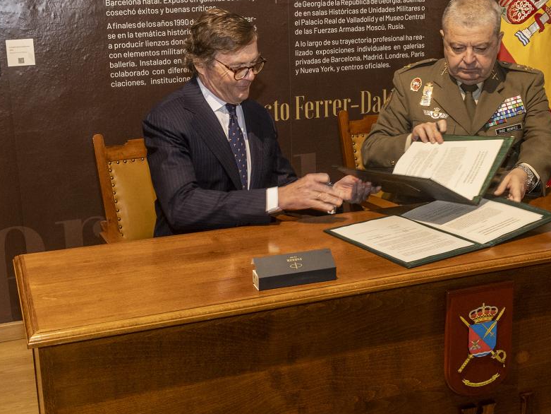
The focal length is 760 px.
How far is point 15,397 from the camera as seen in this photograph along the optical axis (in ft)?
10.5

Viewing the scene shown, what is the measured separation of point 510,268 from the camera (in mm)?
1999

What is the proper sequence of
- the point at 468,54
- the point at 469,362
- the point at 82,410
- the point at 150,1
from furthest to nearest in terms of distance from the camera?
the point at 150,1
the point at 468,54
the point at 469,362
the point at 82,410

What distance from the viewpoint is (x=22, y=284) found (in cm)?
191

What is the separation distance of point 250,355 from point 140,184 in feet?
4.37

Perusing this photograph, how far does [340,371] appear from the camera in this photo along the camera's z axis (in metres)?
1.90

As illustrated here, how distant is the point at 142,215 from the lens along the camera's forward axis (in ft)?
9.71

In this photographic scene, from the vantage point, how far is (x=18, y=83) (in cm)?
340

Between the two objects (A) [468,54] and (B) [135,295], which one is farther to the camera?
(A) [468,54]

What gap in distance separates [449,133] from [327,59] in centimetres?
117

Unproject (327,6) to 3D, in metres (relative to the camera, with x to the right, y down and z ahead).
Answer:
(0.26, -1.01, 3.74)

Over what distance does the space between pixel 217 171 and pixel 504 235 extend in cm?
102

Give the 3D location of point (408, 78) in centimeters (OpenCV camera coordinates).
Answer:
(52, -51, 293)

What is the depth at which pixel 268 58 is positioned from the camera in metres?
3.72

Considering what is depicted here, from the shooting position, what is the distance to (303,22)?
372cm

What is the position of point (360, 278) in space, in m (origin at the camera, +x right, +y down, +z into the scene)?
(0.21, 0.17, 1.87)

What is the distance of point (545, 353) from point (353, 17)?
2.20 metres

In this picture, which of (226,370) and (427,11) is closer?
(226,370)

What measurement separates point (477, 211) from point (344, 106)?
5.62 feet

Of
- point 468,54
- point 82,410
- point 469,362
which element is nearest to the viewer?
point 82,410

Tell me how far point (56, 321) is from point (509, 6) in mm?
2979

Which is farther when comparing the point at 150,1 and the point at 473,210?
the point at 150,1

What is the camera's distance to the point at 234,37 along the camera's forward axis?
8.07 feet
